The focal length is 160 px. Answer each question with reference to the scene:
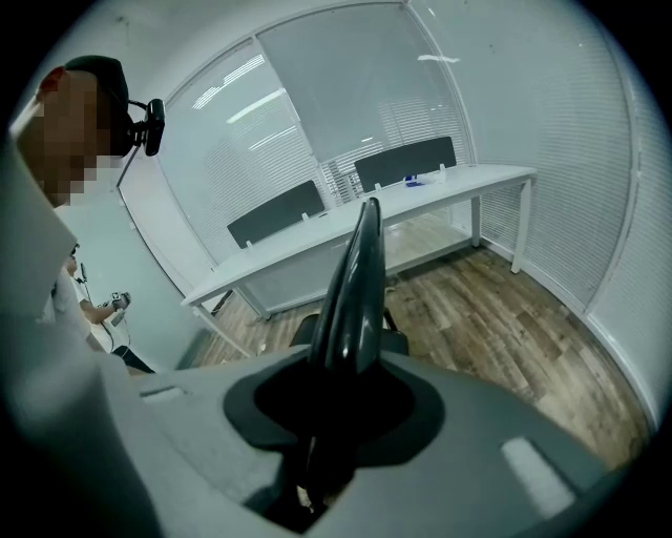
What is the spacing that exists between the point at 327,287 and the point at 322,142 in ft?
3.93

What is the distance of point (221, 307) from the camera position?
7.632 ft

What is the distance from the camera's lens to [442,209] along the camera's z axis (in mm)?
1167

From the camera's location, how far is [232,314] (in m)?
1.97

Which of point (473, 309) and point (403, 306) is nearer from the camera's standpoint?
point (473, 309)

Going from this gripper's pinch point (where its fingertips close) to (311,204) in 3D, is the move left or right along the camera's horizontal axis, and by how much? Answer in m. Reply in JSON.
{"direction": "left", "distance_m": 0.189}

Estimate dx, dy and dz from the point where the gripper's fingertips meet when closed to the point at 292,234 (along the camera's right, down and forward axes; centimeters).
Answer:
(-26.6, -25.7, 78.8)

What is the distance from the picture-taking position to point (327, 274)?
4.707 ft

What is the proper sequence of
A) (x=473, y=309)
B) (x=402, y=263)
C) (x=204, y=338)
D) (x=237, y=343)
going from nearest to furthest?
(x=473, y=309) < (x=237, y=343) < (x=402, y=263) < (x=204, y=338)

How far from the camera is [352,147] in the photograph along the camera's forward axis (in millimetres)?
907

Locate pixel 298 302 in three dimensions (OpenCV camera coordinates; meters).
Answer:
(-0.408, 0.329, 1.556)

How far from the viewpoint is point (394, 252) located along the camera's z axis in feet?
4.51

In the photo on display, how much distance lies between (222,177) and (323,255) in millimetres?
1044

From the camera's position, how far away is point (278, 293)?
4.998 ft

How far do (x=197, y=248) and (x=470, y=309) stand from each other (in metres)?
2.28

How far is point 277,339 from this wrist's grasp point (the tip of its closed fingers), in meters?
1.42

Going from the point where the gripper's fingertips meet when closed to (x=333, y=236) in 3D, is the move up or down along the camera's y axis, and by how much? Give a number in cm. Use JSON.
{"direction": "up", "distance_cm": 18.4}

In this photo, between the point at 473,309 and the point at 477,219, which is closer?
the point at 473,309

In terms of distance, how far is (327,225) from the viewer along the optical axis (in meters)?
0.76

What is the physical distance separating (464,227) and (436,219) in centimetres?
34.2

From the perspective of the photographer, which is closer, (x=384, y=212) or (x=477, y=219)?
(x=384, y=212)

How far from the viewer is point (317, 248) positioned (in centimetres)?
65.5

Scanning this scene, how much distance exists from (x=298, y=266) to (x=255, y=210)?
22.97 inches

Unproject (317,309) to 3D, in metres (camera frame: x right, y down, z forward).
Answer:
(-0.199, 0.371, 1.438)

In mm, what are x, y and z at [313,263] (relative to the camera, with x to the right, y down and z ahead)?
(-224, -56, 1369)

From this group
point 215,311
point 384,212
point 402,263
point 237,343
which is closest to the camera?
point 384,212

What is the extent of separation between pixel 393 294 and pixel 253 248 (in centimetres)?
112.7
